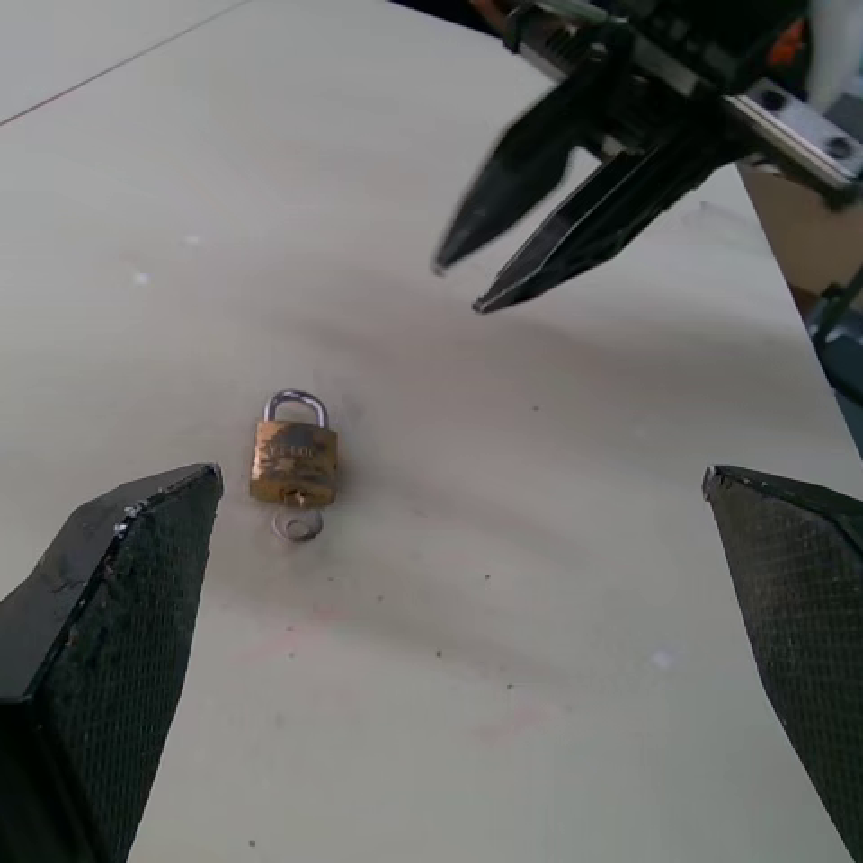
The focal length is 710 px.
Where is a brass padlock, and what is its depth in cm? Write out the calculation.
Pixel: (299, 455)
Edges: (254, 448), (338, 448)
Span in the image = 338 − 254 = 84 px
Physical span ≈ 2.3 cm
Depth = focal length × physical span ÷ span in the image = 710 × 2.3 ÷ 84 = 19.4 cm
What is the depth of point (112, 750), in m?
0.067
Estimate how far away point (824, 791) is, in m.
0.075
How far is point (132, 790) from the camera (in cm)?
7.0
